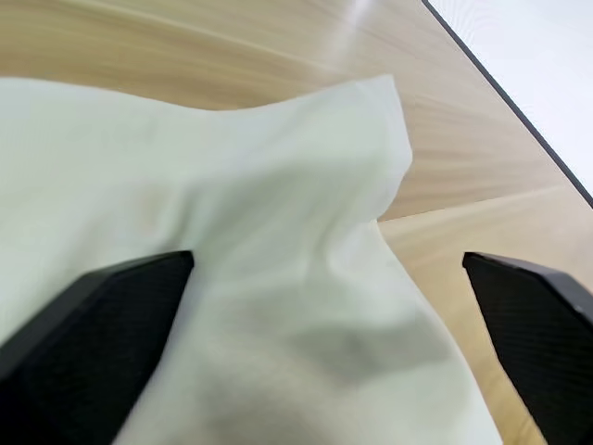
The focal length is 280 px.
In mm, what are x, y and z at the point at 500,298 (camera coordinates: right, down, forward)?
(57, 17, 80)

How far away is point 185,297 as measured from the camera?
0.089 meters

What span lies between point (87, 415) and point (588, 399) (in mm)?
99

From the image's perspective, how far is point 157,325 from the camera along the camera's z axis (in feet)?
0.256

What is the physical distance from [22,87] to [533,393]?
0.621 ft

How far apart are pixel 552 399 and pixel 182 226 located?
11.4 cm

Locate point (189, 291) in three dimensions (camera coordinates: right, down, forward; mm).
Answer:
(-36, 17, 91)

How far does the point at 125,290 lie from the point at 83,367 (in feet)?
0.057

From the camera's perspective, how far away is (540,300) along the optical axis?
0.064m

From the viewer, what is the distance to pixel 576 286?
2.41 inches

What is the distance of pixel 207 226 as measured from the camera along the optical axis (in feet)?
0.346

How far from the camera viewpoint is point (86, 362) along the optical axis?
0.055 m

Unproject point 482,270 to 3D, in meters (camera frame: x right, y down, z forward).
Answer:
(0.057, 0.010, 0.089)

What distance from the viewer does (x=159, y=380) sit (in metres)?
0.076

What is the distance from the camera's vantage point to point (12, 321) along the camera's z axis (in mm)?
79

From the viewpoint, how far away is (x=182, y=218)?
0.338 feet

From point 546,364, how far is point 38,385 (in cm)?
10.0

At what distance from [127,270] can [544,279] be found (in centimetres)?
9.7
